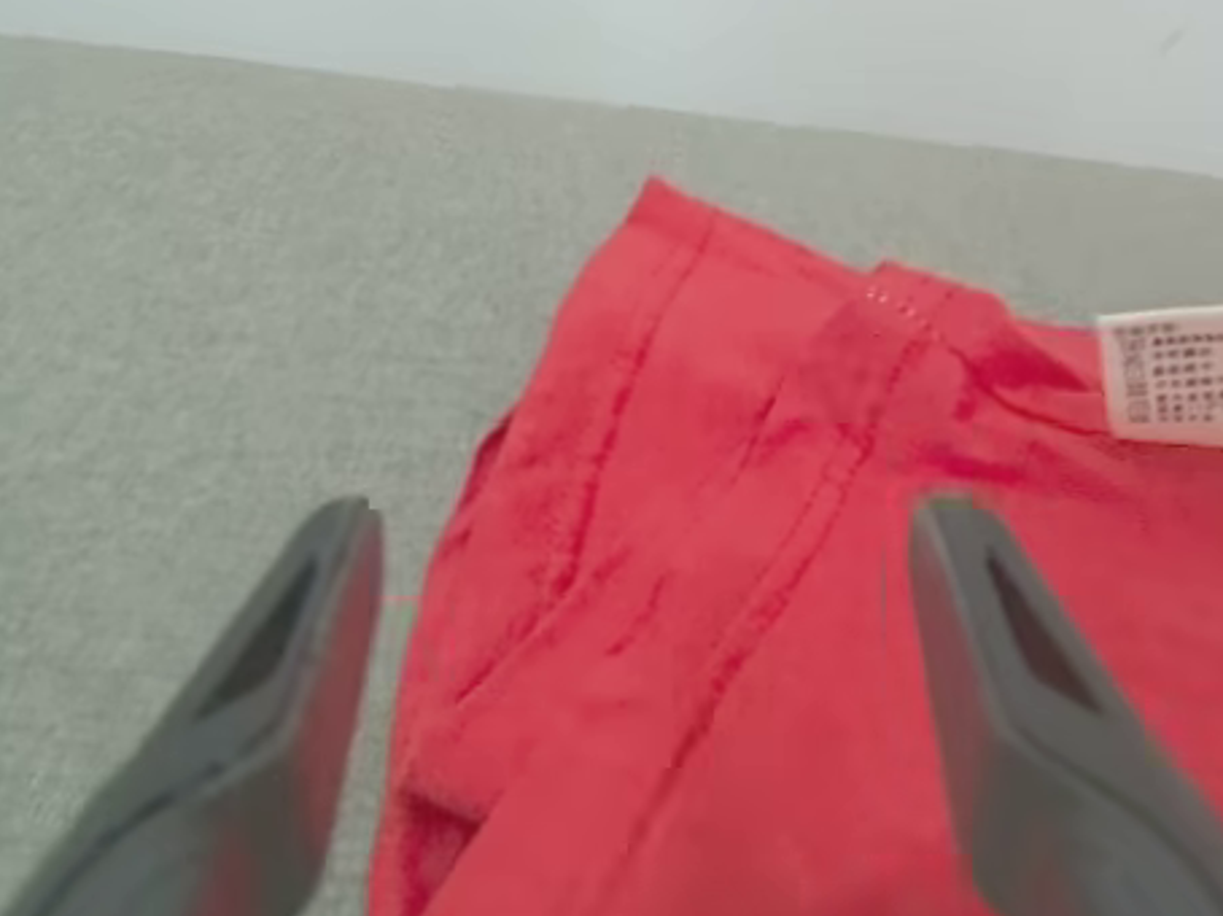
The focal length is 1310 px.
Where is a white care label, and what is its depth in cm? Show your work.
Pixel: (1197, 359)
Endpoints: (1193, 308), (1193, 443)
Size in the image = 443 - 308 = 135 px
Physical size ≈ 2.2 cm
Distance from the camera = focal length * physical size / size in the image = 1310 * 2.2 / 135 = 21.3 cm
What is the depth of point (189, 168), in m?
0.320
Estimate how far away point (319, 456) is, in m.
0.232
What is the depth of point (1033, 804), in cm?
8.1
